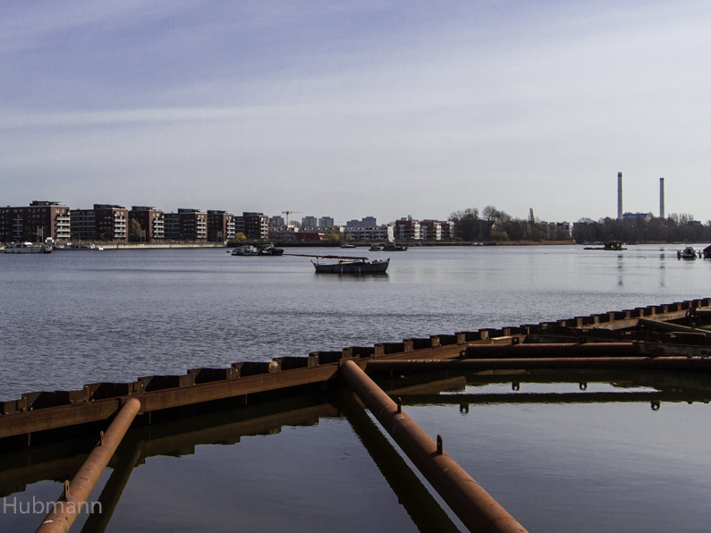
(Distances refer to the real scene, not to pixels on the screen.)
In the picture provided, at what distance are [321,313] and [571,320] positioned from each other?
20.0 meters

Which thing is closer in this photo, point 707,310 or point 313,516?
point 313,516

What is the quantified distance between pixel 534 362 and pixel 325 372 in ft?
16.2

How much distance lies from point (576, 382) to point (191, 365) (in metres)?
11.5

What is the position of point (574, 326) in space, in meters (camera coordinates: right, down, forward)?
(7.08, 1.96, 26.36)

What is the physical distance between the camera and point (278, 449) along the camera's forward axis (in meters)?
14.2

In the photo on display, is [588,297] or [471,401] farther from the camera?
[588,297]

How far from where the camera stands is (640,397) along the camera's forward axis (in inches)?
761

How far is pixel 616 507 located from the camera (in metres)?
11.1

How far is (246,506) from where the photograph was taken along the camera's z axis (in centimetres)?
1108

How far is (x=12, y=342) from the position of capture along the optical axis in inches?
1198

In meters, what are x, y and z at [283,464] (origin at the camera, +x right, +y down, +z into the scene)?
(-1.19, 3.29, 13.26)

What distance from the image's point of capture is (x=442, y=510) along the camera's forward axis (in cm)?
1104

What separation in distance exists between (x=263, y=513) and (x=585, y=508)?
4379 millimetres

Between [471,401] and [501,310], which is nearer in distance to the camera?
[471,401]

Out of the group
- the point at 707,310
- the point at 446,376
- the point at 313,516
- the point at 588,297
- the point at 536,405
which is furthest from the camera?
the point at 588,297

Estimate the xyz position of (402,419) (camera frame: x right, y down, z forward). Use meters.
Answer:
(0.73, 2.37, 12.41)

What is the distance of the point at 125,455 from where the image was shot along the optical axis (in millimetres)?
13589

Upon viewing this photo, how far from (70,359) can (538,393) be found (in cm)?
1512

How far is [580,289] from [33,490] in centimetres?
6004

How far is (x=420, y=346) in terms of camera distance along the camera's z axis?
69.6 ft

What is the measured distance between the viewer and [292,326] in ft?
121

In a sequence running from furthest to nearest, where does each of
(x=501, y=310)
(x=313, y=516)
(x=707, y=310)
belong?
(x=501, y=310) > (x=707, y=310) > (x=313, y=516)
